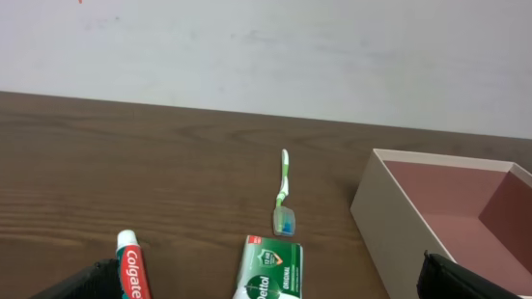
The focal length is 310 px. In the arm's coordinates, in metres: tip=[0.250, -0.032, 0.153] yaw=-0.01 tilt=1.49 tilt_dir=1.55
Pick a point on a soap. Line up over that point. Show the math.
Soap: pixel (268, 285)
Spot straight below the gripper: below the image
Error right in the image ~ 0.028 m
Error up in the image ~ 0.103 m
Image right, in the arm's axes = (cos(yaw), sin(yaw)) = (cos(-0.01), sin(-0.01)) = (1.000, -0.010)
Image up, in the arm's axes = (-sin(yaw), cos(yaw)) = (0.010, 1.000)
Move = error right * image right + error up * image up = 0.028 * (1.000, -0.010) + 0.103 * (0.010, 1.000) = (0.029, 0.103) m
New position = tip + move = (0.250, -0.032) + (0.029, 0.103) = (0.279, 0.071) m
Distance to move = sqrt(0.029**2 + 0.103**2) = 0.107 m
Lined up already (within 0.02 m)? 0.107 >= 0.02, so no
